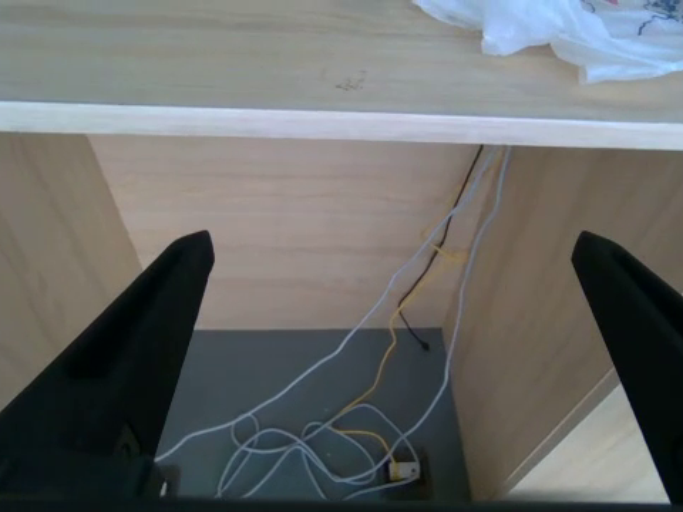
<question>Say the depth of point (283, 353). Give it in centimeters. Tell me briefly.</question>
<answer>The camera sees point (283, 353) at a depth of 124.0 cm.</answer>
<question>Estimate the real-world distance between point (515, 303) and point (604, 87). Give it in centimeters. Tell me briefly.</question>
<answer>A string stretched from point (515, 303) to point (604, 87) would measure 56.7 cm.</answer>
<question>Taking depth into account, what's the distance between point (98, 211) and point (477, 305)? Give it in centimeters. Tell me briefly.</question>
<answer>In the real scene, point (98, 211) and point (477, 305) are separated by 76.7 cm, point to point.</answer>
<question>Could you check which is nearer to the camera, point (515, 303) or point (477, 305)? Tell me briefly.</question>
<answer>The nearer to the camera, of point (515, 303) and point (477, 305), is point (515, 303).</answer>
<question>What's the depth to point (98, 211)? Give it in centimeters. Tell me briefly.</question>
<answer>The depth of point (98, 211) is 88.7 cm.</answer>
